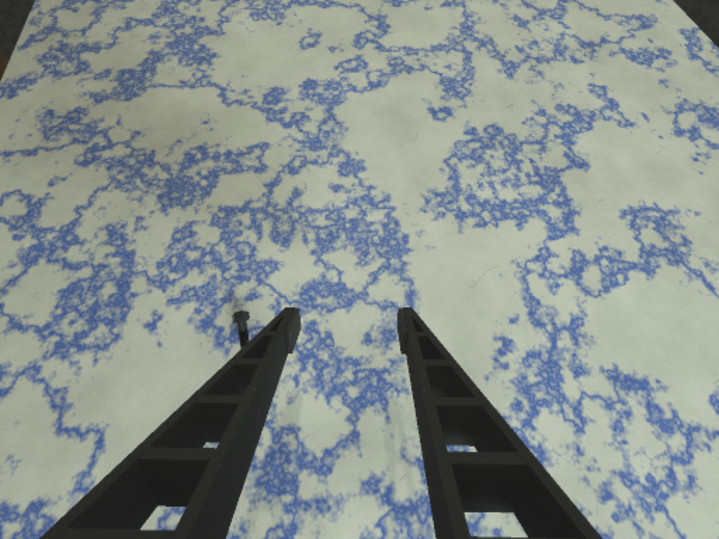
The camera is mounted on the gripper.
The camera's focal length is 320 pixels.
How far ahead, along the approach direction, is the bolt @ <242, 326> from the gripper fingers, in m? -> 0.031 meters more.
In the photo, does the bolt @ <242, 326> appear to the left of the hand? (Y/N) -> Y.
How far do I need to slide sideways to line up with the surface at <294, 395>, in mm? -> My estimate is 34 millimeters to the left.
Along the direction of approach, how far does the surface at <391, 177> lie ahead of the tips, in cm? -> 13.0 centimeters more.
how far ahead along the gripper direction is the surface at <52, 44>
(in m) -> The surface at <52, 44>: 0.230 meters.
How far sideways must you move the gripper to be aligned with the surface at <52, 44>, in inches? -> 11.8 inches to the left or so.
